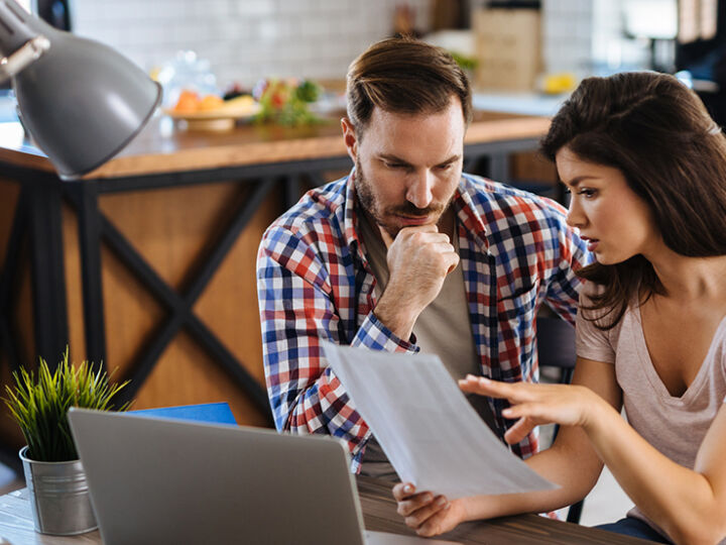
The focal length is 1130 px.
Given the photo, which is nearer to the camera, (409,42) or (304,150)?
(409,42)

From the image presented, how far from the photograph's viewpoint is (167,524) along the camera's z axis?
1204 millimetres

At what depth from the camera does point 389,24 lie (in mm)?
6719

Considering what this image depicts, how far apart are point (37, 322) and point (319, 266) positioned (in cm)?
170

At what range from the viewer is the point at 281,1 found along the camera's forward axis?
6.25 metres

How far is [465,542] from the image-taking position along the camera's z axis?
134cm

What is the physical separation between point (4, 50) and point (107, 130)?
118 millimetres

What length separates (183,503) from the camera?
1181 mm

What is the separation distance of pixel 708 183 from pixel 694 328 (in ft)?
0.69

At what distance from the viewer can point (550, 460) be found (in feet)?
5.16

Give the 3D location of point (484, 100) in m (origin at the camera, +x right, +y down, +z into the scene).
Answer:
(0.62, -0.88, 5.75)

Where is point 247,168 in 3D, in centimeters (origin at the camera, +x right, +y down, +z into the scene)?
(-33, -30, 331)

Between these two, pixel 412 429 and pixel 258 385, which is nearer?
pixel 412 429

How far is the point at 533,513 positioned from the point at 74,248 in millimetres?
2087

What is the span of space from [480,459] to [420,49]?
0.86 metres

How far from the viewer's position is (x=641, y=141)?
1460 mm

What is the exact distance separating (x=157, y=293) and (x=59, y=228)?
1.13ft

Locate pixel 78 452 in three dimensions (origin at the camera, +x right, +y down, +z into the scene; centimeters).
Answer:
(-32, 20, 130)

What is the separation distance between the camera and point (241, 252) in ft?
11.5

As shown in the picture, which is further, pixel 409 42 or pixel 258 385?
pixel 258 385

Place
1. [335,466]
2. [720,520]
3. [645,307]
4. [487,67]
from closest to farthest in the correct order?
[335,466] → [720,520] → [645,307] → [487,67]

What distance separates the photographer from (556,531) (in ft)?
4.45

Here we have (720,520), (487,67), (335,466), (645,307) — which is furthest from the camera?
(487,67)
